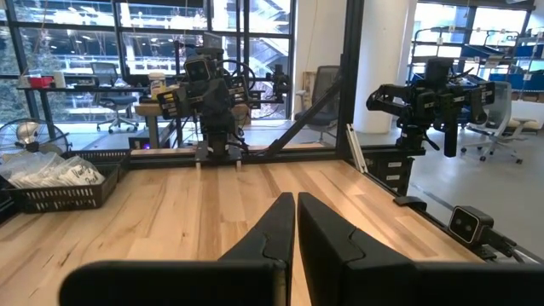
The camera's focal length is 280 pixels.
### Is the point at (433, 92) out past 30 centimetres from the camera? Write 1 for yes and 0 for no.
1

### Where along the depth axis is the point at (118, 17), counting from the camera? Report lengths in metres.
Approx. 3.732 metres.

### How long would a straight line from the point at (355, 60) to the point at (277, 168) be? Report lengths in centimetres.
Approx. 36.1 centimetres.

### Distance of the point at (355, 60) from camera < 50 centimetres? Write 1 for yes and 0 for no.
0

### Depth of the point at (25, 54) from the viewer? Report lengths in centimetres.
Approx. 379.2 centimetres.

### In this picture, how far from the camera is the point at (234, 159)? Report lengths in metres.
Approx. 0.759 metres.

